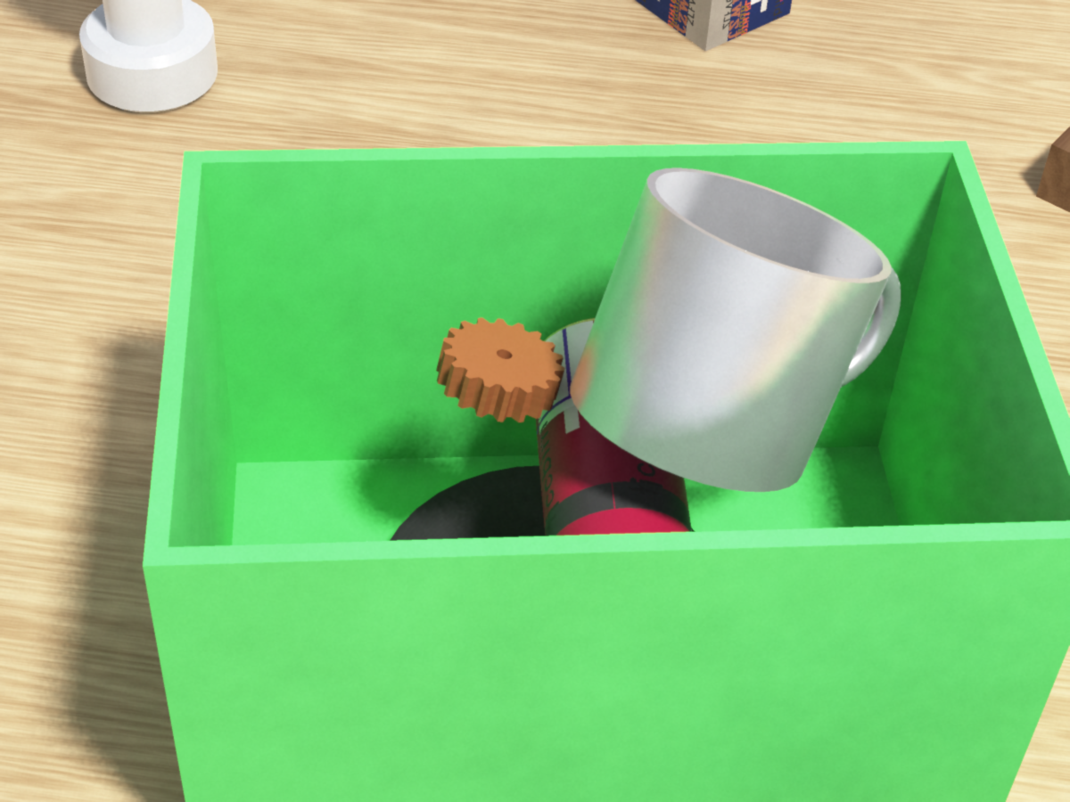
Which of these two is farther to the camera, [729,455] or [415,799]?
[415,799]

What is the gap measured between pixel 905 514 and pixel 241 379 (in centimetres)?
28.7

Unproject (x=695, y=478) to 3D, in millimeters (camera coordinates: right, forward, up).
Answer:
(54, 617, -26)

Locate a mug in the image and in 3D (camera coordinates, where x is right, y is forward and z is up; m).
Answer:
(731, 330), at (0.063, 0.595, 0.023)

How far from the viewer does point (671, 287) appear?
60.1cm

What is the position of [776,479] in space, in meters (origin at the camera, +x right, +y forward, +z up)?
(0.082, 0.628, -0.027)

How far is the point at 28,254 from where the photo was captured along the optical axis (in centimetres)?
90.3

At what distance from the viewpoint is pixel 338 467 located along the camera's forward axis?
0.810m

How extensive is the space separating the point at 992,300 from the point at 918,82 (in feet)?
1.288

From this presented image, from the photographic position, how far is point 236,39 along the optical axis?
3.393 feet

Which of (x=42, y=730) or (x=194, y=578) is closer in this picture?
(x=194, y=578)

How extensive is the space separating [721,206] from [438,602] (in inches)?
7.35

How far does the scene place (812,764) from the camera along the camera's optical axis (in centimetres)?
66.0

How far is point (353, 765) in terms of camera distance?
0.640 meters

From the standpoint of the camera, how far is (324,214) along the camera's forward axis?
2.334 ft

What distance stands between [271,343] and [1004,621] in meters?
0.318

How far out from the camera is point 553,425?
68.4cm
